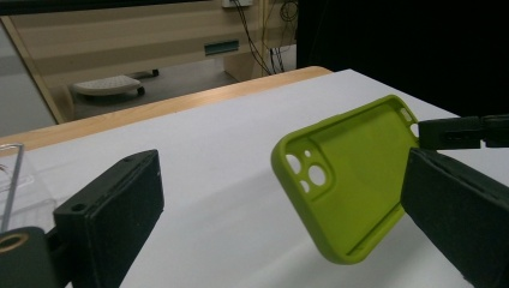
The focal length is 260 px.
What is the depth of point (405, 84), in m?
1.121
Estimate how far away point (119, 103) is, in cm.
175.1
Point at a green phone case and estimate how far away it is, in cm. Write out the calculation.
Position in the image: (337, 159)
Endpoints: (331, 118), (388, 230)
Apparent size = sqrt((388 - 331)**2 + (230 - 118)**2) = 126 px
Real size ~ 7.6 cm
Distance = focal length * real size / apparent size = 260 * 7.6 / 126 = 15.7 cm
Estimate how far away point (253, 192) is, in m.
0.291
